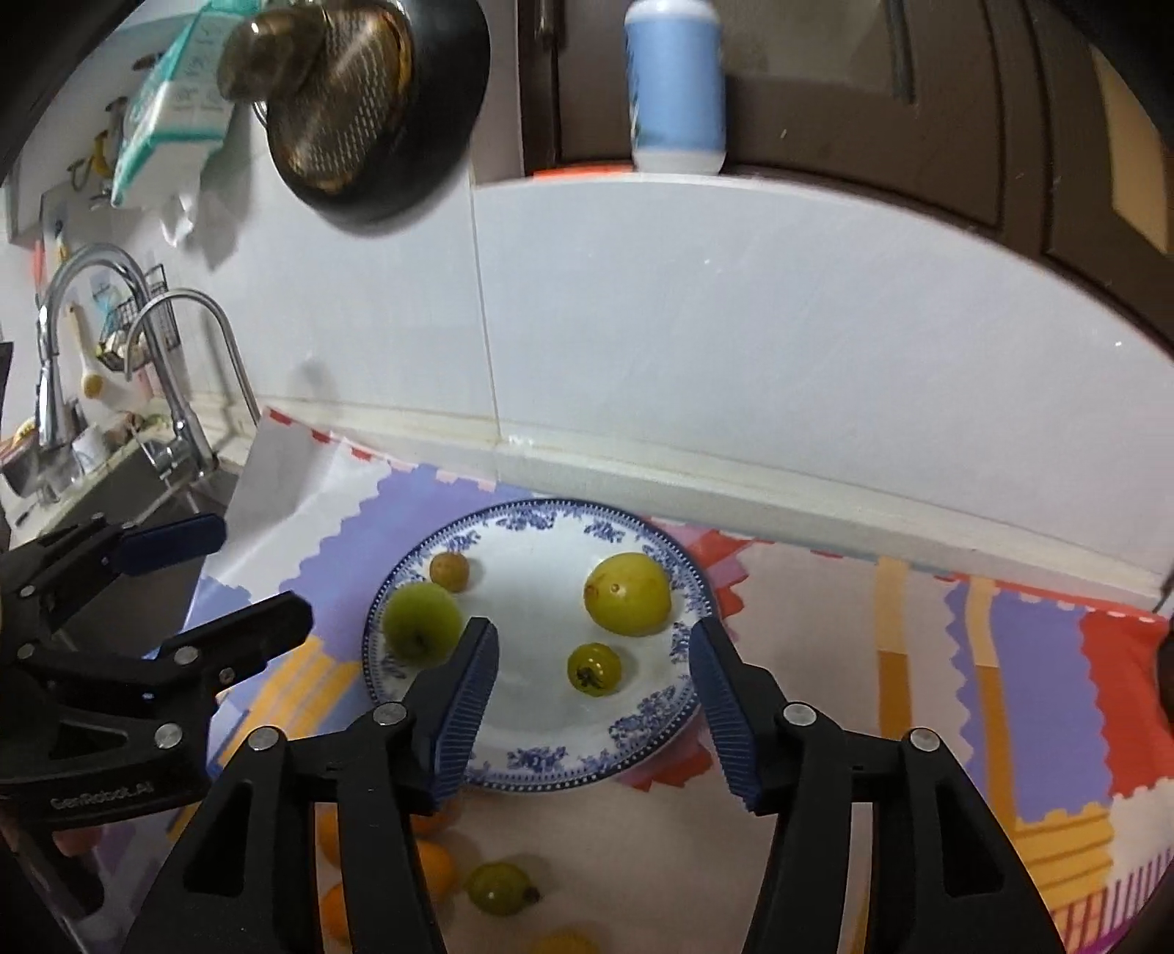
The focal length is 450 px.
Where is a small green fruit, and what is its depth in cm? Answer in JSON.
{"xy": [499, 887], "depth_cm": 13.3}
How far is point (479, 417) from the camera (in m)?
0.363
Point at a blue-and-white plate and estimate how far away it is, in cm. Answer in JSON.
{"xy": [660, 720], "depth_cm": 20.8}
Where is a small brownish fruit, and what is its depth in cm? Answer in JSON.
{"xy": [450, 571], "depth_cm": 28.4}
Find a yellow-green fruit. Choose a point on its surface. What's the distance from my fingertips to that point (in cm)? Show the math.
Where the fingertips would meet: at (597, 629), depth ≈ 12.9 cm
Yellow-green fruit: at (628, 593), depth ≈ 23.8 cm
Forward = object depth − fingertip depth = 23.8 − 12.9 = 10.9 cm
Right of the fingertips ≈ 1.7 cm
Down from the fingertips ≈ 1.1 cm
Straight-line distance = √(forward² + right² + down²) = √(10.9² + 1.7² + 1.1²) = 11.1 cm
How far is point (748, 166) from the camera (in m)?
0.230
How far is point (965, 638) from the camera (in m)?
0.233
